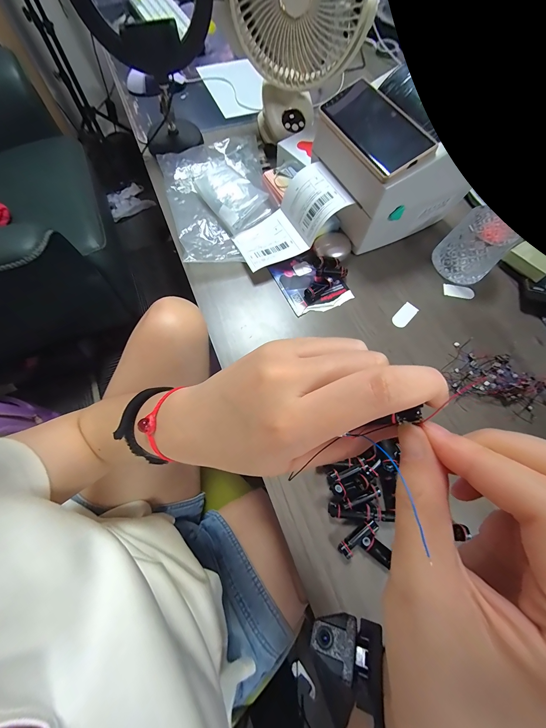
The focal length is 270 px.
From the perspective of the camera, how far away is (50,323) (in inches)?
34.93

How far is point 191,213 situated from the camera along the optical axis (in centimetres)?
47.2

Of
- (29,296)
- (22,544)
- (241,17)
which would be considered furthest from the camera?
(29,296)

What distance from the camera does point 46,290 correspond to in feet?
2.75

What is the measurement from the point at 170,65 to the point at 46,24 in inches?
51.95

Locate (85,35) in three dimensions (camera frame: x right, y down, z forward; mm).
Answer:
(-830, -1456, 1194)

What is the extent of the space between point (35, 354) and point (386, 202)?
1.20 meters

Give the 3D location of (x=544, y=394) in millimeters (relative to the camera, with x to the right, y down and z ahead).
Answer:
(383, 43, 380)

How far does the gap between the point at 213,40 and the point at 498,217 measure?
831mm

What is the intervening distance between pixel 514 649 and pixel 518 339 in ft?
1.54

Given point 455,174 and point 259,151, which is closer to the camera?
point 455,174

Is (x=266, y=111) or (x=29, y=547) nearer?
(x=29, y=547)

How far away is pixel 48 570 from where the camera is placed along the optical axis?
184 millimetres

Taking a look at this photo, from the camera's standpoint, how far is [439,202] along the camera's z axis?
1.368 feet

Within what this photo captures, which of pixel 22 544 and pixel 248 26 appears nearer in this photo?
pixel 22 544

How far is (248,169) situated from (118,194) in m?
1.38

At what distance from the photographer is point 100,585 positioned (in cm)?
19.7

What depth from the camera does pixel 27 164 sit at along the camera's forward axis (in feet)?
3.36

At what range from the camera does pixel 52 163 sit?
1.05 meters

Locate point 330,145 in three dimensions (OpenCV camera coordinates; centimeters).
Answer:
(8.4, -32.1, 39.6)

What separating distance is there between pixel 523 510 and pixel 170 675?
0.24 metres

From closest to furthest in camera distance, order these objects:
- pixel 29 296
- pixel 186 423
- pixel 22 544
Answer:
pixel 186 423, pixel 22 544, pixel 29 296

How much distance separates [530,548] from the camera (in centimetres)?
7.6
